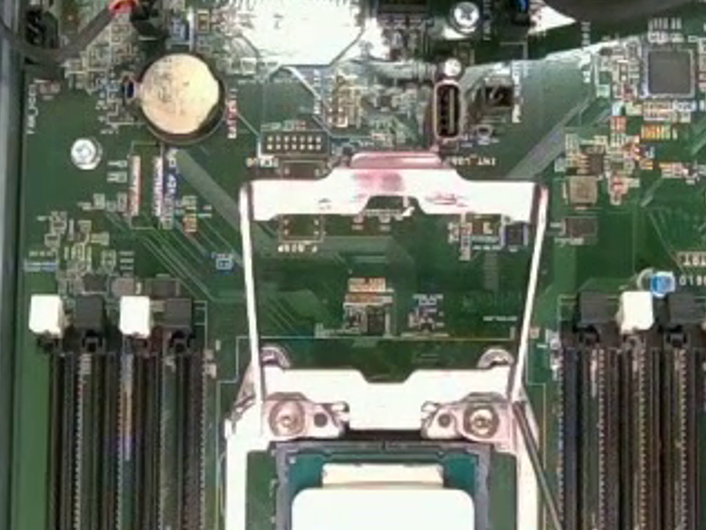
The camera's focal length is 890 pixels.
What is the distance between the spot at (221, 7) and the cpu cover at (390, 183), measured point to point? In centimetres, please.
about 8.1 cm

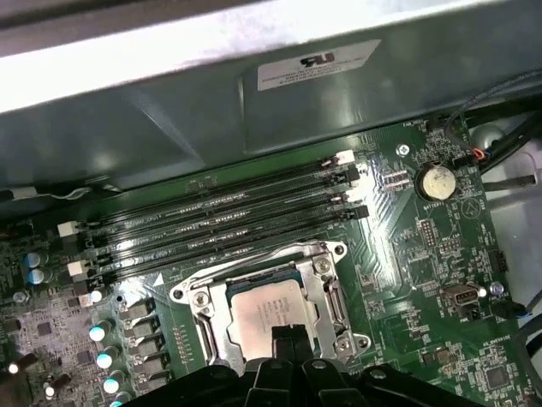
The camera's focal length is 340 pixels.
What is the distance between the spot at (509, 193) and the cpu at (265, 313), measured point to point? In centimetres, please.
about 17.7 cm

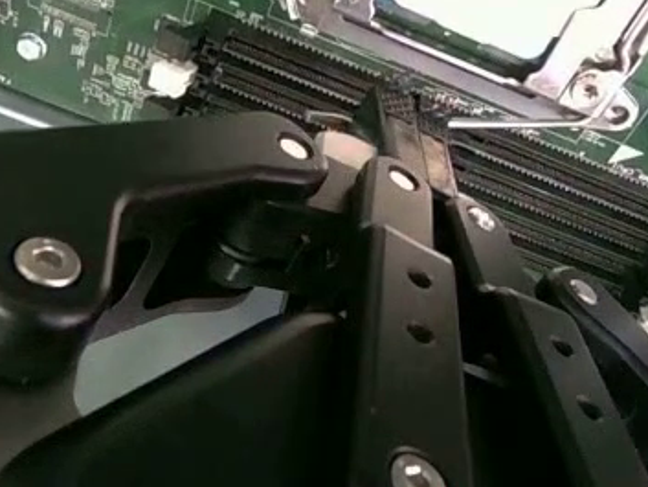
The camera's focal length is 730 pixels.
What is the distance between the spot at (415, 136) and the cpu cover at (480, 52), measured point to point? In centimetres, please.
about 4.1 cm

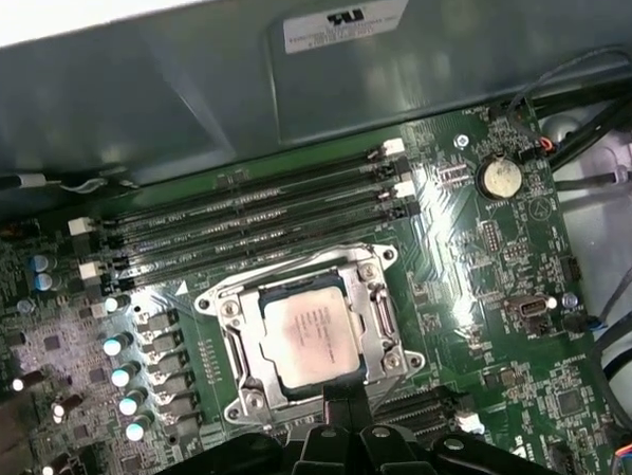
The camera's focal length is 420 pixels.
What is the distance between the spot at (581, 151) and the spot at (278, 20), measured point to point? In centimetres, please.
about 20.6 cm

